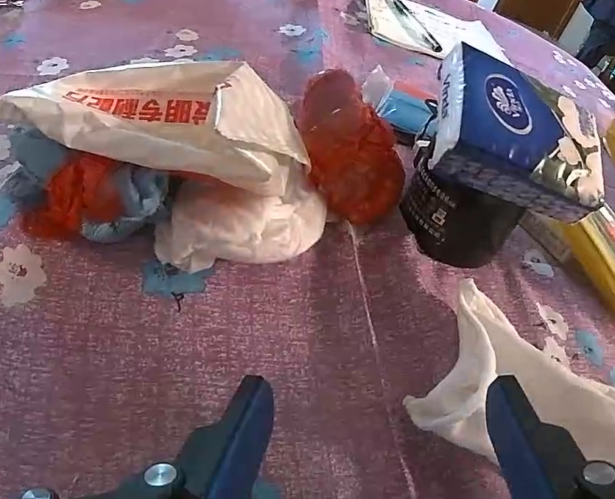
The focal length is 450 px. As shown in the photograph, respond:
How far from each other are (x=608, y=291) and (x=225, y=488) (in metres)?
0.223

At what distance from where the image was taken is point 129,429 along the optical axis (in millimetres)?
123

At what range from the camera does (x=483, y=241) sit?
198mm

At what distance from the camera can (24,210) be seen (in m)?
0.166

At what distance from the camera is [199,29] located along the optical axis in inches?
12.39

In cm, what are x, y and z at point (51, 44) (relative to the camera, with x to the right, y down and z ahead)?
(-18.6, -14.3, 25.9)

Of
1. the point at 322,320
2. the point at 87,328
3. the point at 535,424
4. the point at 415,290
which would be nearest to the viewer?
the point at 535,424

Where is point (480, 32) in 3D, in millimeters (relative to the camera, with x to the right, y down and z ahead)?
(213, -286, 506)

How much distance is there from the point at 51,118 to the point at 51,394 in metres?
0.089

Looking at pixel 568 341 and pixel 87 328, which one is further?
pixel 568 341

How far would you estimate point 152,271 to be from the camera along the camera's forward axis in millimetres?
164

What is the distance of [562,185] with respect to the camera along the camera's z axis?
5.74 inches

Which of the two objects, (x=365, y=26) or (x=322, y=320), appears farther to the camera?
(x=365, y=26)

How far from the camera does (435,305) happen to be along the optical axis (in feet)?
0.608

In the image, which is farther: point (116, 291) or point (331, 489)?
point (116, 291)

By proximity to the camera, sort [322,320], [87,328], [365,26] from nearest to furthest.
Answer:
1. [87,328]
2. [322,320]
3. [365,26]

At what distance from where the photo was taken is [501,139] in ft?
0.463

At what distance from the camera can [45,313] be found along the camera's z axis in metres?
0.140

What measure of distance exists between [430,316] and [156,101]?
134 millimetres

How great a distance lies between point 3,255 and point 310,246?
0.412 ft

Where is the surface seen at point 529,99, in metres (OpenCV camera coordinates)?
(0.082, -0.058, 0.151)

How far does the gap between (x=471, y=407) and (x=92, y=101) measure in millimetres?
164

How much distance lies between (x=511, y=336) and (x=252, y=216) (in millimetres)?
101
